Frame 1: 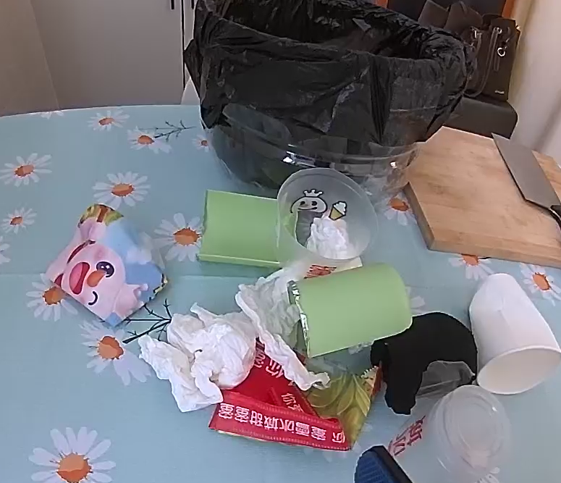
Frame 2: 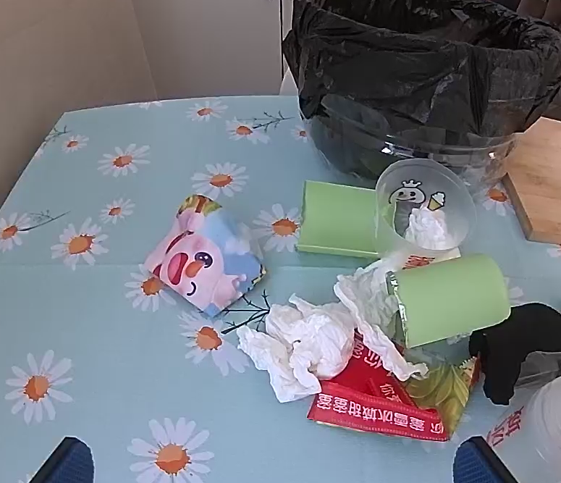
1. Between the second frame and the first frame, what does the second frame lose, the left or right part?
right
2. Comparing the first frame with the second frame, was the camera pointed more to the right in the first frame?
yes
